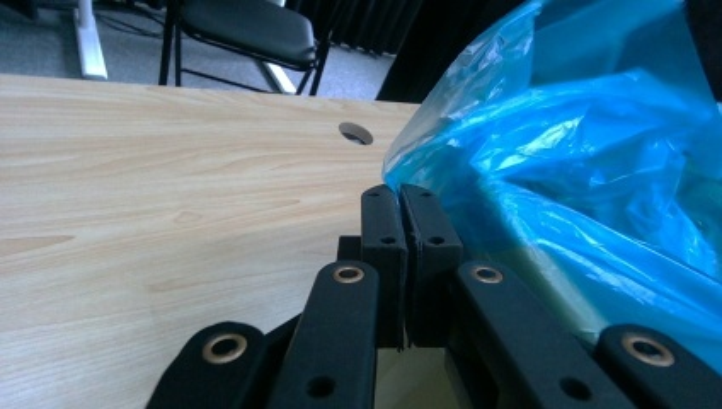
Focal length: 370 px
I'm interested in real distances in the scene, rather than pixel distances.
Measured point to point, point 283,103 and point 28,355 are 36 centimetres apart.
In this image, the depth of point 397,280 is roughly 8 centimetres.
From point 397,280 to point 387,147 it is 43 centimetres.
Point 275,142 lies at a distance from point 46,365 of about 28 centimetres.
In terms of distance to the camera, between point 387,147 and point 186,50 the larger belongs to point 186,50.
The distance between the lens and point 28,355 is 19 centimetres.
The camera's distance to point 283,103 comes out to 48 centimetres.
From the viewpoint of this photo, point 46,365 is 19 centimetres away.
